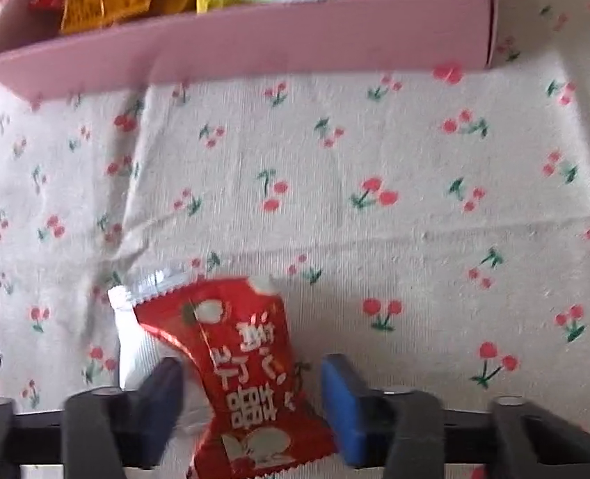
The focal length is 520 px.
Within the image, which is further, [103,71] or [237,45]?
[103,71]

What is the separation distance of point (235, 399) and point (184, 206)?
0.108m

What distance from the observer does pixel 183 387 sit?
128 millimetres

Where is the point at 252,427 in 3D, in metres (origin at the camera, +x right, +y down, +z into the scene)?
(-0.011, 0.051, 0.133)

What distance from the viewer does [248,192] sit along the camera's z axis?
8.38 inches

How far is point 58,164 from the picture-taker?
0.808 feet

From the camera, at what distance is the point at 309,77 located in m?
0.224

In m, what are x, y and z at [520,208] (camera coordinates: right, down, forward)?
(0.083, -0.012, 0.179)

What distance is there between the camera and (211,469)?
0.422ft

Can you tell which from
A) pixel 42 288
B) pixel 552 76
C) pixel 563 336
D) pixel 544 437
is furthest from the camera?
pixel 42 288

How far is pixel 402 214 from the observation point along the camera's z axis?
0.192 m

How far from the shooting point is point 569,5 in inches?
7.85

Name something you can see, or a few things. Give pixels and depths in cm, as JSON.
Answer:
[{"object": "pink box", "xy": [241, 43], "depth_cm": 20.7}, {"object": "white packet", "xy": [141, 341], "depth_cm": 14.9}, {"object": "red snack packet", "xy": [247, 376], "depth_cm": 13.7}]

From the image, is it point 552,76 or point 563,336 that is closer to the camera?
point 563,336

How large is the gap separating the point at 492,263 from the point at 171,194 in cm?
13.6

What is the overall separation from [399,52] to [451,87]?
0.026 m

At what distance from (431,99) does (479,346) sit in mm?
100

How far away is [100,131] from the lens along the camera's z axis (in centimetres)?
24.5
